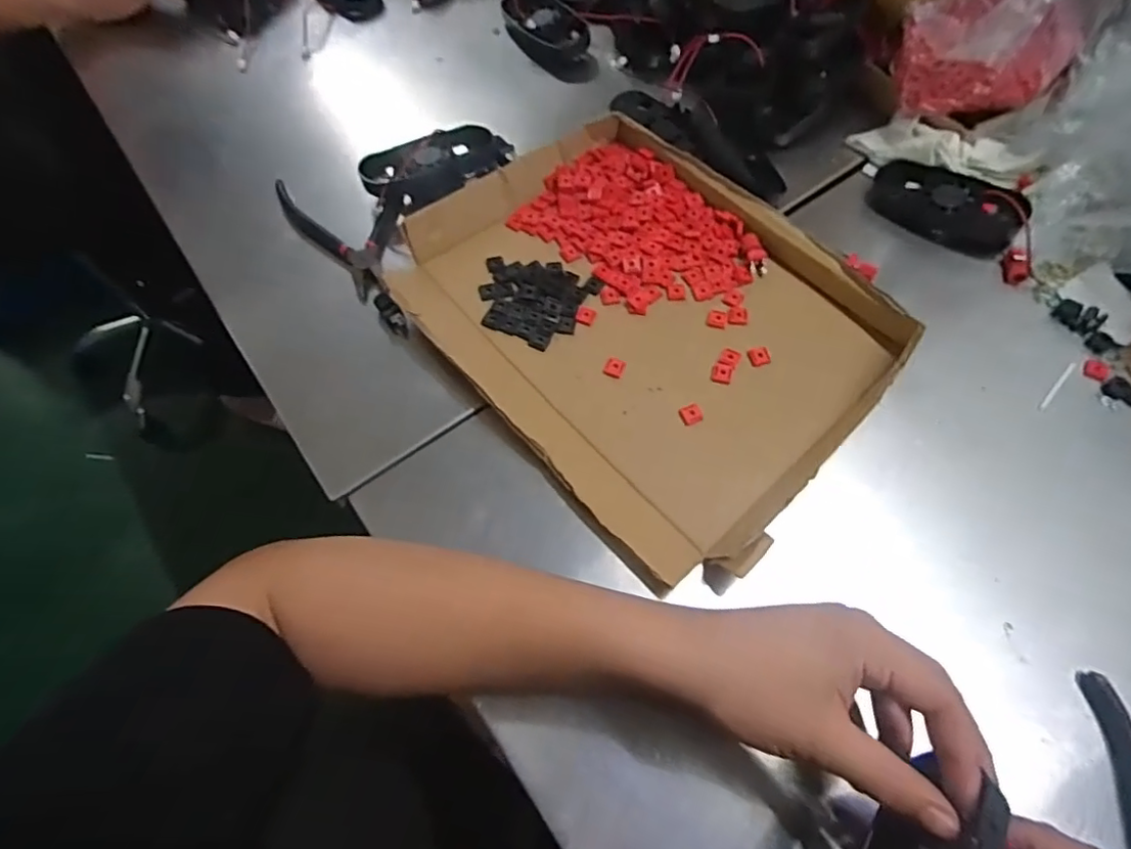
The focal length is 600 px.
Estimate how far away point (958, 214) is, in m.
0.474
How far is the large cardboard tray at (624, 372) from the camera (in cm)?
43.7
